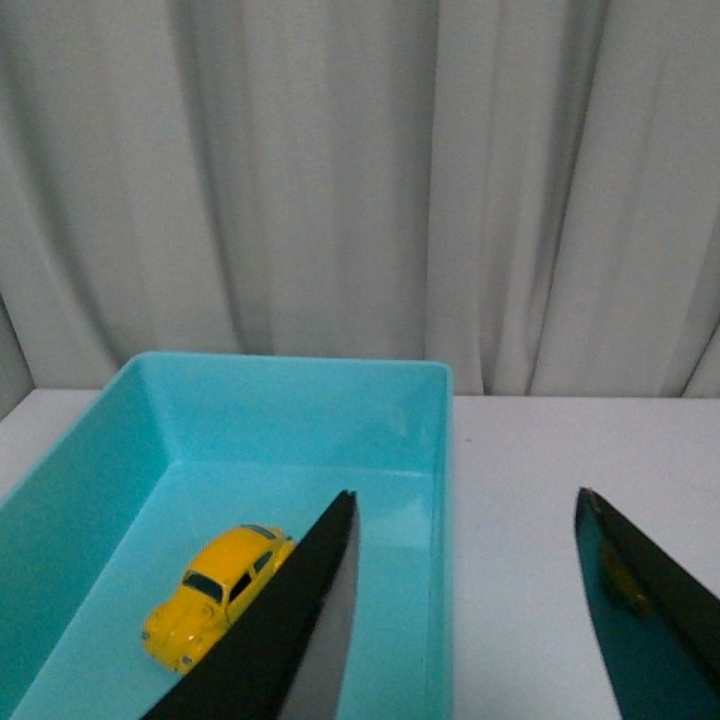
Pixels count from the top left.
Query: What's the fingertip-to-target distance if the target is the turquoise bin @ x=419, y=452? Round it.
Result: 38 cm
Query: I want to touch the yellow beetle toy @ x=216, y=596. How should I move, in my own frame? Round it.
Result: Left by 12 cm, down by 22 cm and forward by 15 cm
